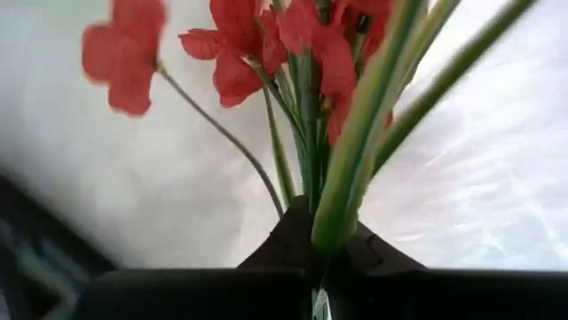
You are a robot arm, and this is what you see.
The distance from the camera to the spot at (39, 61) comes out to 13.3 centimeters.
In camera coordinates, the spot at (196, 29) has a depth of 12.6 centimeters.
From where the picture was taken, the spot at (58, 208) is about 15.9 centimeters away.
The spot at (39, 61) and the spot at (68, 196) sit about 7.0 centimeters from each other.
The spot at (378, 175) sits 14.7 centimeters from the camera.
